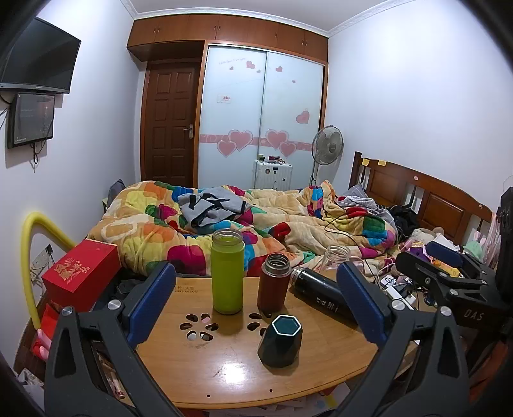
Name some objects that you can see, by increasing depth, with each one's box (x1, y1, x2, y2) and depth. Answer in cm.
dark green faceted cup: [257, 315, 303, 368]; 24.4 cm
green bottle: [211, 229, 245, 314]; 32.1 cm
brown bottle: [257, 253, 291, 313]; 35.3 cm
black thermos bottle: [291, 266, 356, 322]; 39.3 cm
clear glass jar: [314, 245, 350, 280]; 44.3 cm
colorful blanket: [88, 181, 395, 276]; 66.8 cm
electric fan: [310, 125, 343, 185]; 185.3 cm

